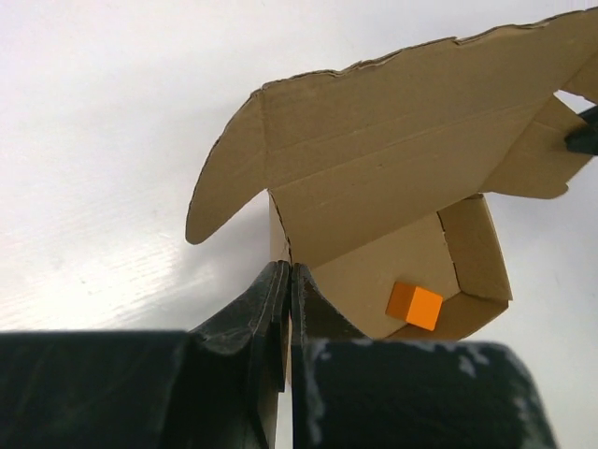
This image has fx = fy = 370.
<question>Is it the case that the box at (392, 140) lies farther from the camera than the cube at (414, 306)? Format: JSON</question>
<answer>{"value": false}</answer>
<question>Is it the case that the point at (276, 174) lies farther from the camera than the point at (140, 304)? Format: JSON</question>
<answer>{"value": false}</answer>
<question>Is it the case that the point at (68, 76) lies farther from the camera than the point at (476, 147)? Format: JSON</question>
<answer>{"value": true}</answer>
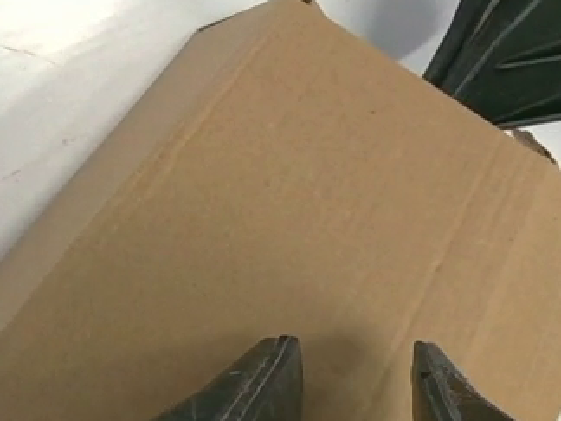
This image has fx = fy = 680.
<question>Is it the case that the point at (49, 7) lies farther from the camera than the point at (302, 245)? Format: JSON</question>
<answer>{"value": true}</answer>
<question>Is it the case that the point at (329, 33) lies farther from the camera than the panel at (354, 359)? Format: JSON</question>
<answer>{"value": true}</answer>
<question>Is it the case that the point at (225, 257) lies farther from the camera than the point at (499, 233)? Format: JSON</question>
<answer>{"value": false}</answer>
